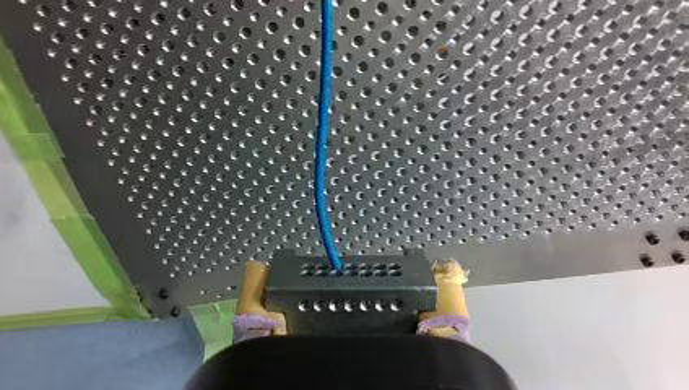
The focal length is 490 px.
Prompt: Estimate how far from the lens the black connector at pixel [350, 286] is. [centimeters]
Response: roughly 11.4 centimeters

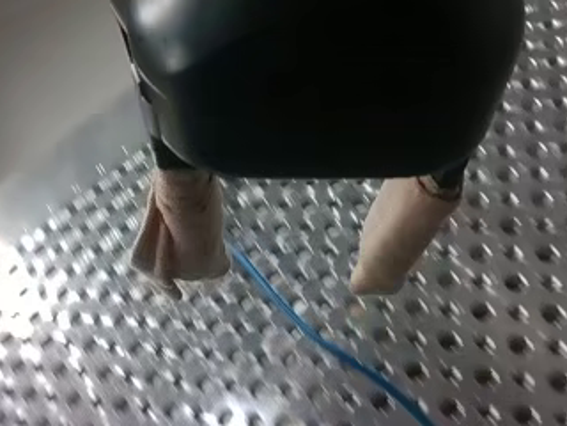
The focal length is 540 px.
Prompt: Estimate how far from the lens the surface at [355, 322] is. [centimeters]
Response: roughly 25.4 centimeters

